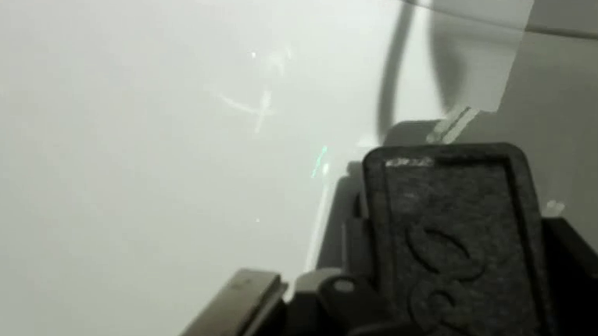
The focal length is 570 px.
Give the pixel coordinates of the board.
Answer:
[94, 213]

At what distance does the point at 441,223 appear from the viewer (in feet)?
0.478

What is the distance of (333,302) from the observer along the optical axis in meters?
0.115

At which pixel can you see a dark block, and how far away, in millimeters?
(454, 228), 145 millimeters

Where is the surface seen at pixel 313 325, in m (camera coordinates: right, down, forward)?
(0.003, 0.032, 0.117)

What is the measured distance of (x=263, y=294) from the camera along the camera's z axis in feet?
0.380

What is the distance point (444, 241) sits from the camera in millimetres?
145

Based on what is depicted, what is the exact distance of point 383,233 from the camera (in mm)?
144

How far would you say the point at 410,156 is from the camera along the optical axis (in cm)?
15.6

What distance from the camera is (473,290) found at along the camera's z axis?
0.138m

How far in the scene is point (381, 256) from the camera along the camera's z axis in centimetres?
14.2
